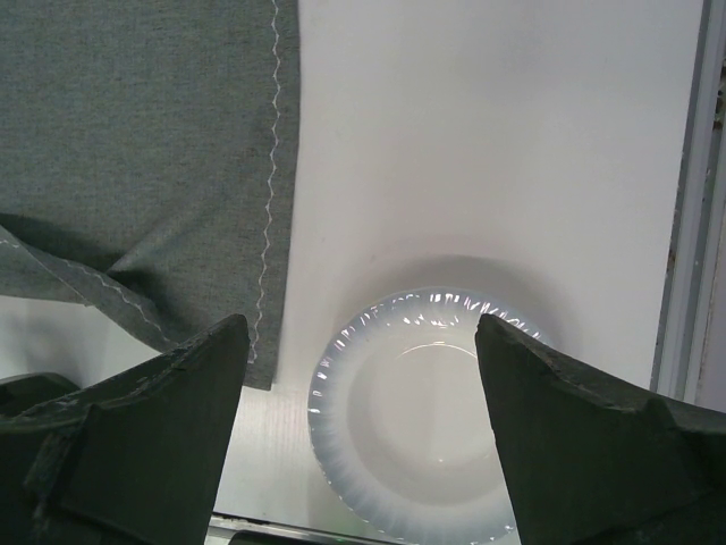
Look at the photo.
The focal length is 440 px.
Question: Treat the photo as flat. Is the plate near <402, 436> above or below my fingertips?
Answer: The plate near <402, 436> appears below the fingertips in the photo.

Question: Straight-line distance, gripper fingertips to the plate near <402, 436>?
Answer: Estimated at 11 inches.

